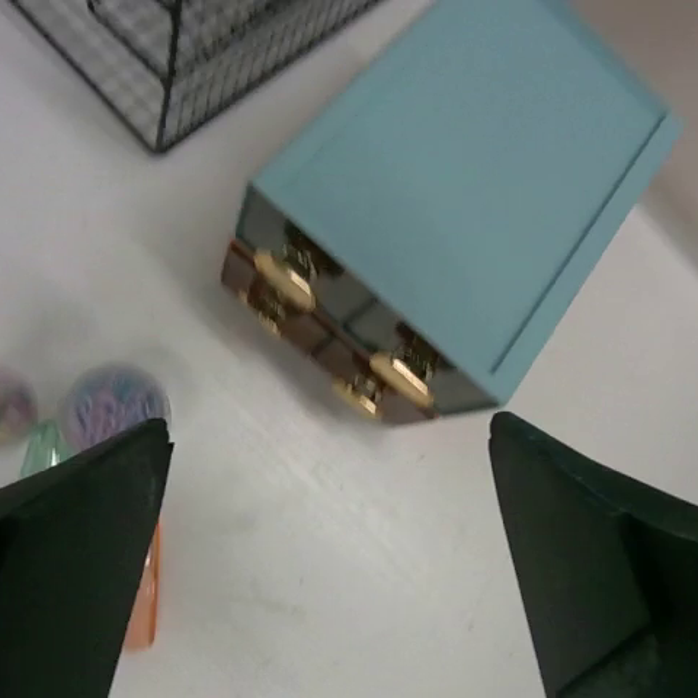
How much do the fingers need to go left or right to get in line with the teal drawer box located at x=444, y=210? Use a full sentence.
Measured sideways from the fingers, the position of the teal drawer box located at x=444, y=210 is 5.4 centimeters to the right.
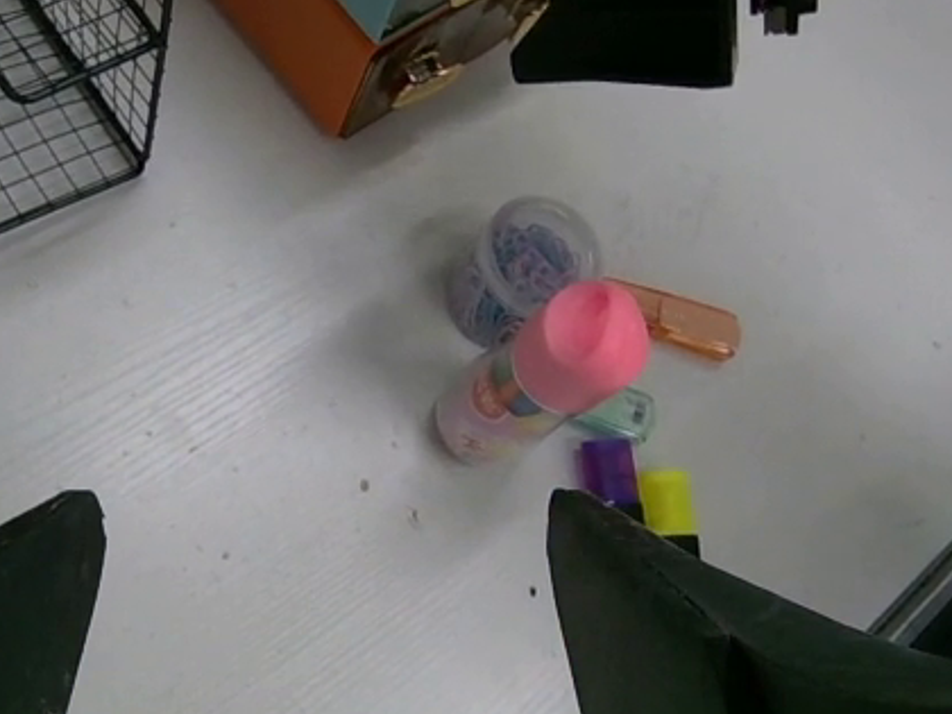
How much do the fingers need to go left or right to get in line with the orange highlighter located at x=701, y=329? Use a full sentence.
Measured sideways from the fingers, the position of the orange highlighter located at x=701, y=329 is 19.0 centimeters to the right.
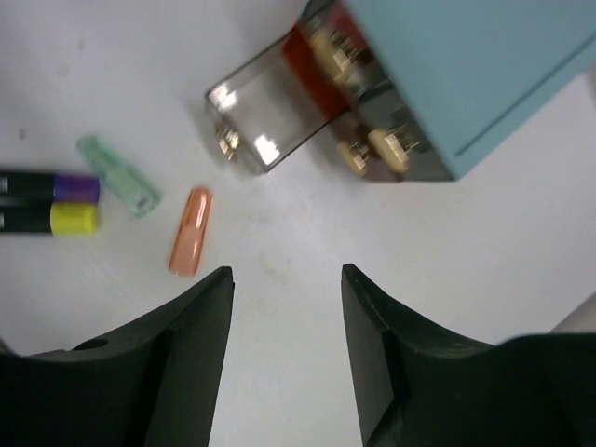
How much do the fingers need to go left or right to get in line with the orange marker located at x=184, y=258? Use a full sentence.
Measured sideways from the fingers, the position of the orange marker located at x=184, y=258 is 10.2 centimeters to the left.
